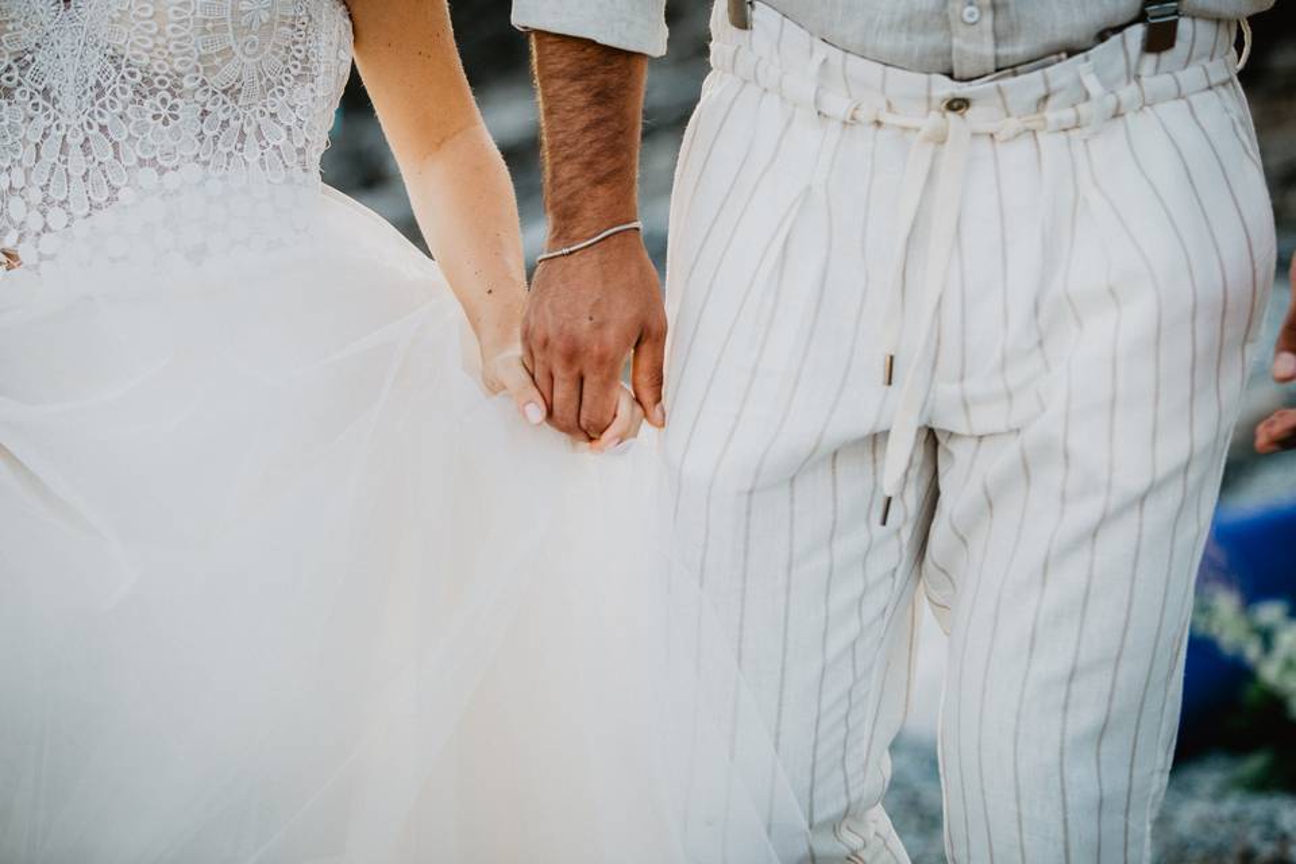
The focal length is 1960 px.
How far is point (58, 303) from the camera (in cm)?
111.2
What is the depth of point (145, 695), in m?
1.052
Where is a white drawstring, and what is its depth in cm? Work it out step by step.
Location: (930, 290)
Endpoints: (886, 521), (951, 112)
Span in the image = sqrt((951 - 886)**2 + (521 - 112)**2) = 414 px
True span ~ 23.2 cm
Depth = focal length * true span / span in the image = 1960 * 23.2 / 414 = 109.8 cm
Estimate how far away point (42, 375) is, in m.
1.102
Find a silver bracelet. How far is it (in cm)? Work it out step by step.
Location: (589, 242)
Endpoints: (536, 261), (643, 223)
Span in the image = sqrt((643 - 536)**2 + (261 - 223)**2) = 114 px
True span ~ 6.8 cm
Depth = focal length * true span / span in the image = 1960 * 6.8 / 114 = 116.9 cm
